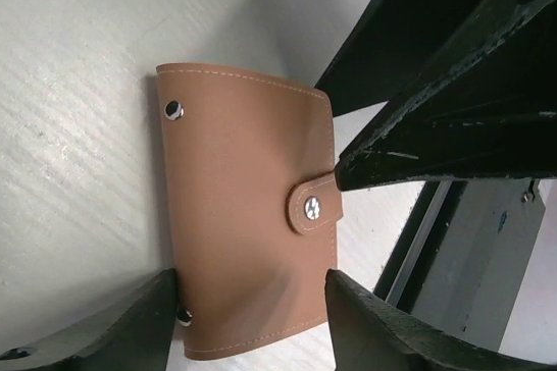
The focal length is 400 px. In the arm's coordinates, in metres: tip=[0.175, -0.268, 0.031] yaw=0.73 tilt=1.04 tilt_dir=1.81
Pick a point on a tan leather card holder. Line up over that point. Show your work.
Tan leather card holder: pixel (255, 203)
Going straight down, the gripper lands at: (248, 278)
Gap right in the image ~ 0.003 m
Gap up in the image ~ 0.028 m
Image right, in the arm's axes = (cos(yaw), sin(yaw)) = (cos(0.73), sin(0.73)) = (0.745, 0.667)
Image up, in the arm's axes = (-sin(yaw), cos(yaw)) = (-0.667, 0.745)
Move = gap right * image right + gap up * image up = 0.003 * (0.745, 0.667) + 0.028 * (-0.667, 0.745) = (-0.016, 0.023) m
Goal = tip + move = (0.175, -0.268) + (-0.016, 0.023) = (0.159, -0.245) m
Length of the move = sqrt((-0.016)**2 + 0.023**2) = 0.028 m
Lined up before moving (within 0.02 m)? 0.028 >= 0.02, so no
